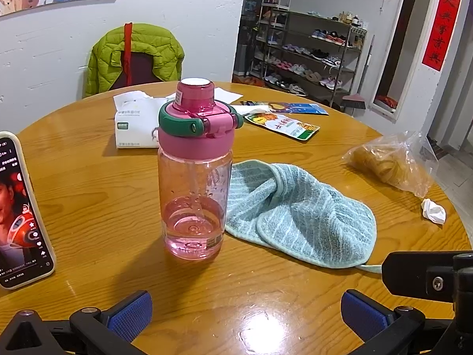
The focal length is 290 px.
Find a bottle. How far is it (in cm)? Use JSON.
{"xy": [194, 178], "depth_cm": 26.1}
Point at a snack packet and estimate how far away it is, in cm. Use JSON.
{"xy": [284, 124], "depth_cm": 65.7}
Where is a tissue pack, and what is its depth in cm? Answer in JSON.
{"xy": [133, 126], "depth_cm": 46.6}
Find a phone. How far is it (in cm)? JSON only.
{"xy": [0, 209], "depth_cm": 21.3}
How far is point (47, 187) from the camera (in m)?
0.388
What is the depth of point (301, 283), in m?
0.331
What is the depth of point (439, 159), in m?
2.822
